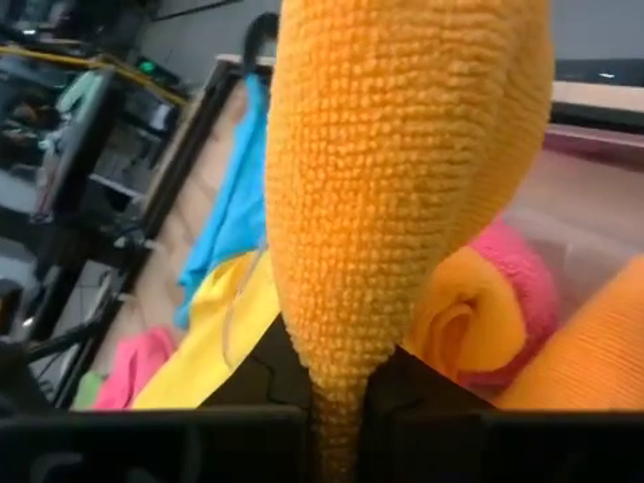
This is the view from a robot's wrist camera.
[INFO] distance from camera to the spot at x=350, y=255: 2.9 in.
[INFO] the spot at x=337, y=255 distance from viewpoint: 2.9 in.
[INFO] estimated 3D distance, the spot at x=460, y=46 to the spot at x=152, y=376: 20.3 in.
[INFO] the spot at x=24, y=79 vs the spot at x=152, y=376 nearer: The spot at x=152, y=376.
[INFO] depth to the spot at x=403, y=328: 3.1 in.
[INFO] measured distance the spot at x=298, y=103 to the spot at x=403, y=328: 1.7 in.
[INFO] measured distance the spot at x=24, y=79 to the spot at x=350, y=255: 144.0 in.
